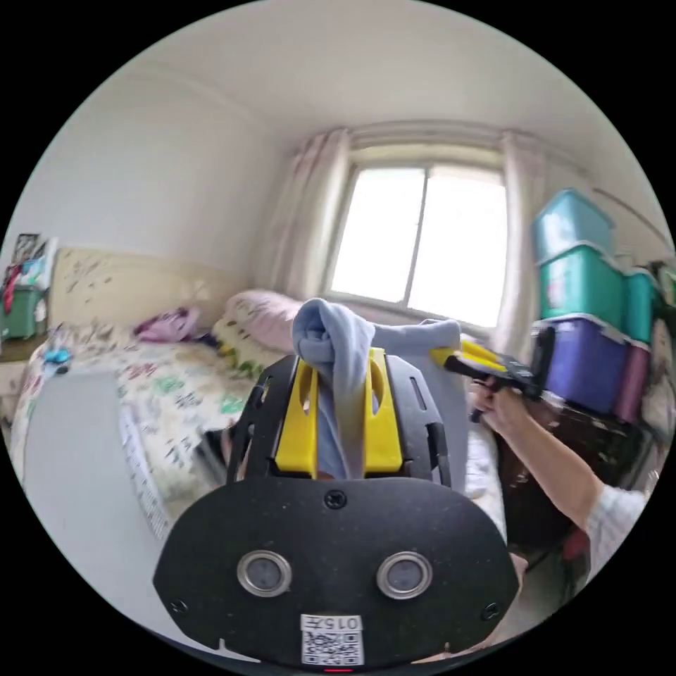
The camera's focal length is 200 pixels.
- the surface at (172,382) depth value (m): 0.75
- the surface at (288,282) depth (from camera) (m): 1.79
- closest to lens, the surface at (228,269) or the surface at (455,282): surface at (455,282)
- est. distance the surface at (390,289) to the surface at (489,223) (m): 1.09
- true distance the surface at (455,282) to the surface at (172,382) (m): 2.00
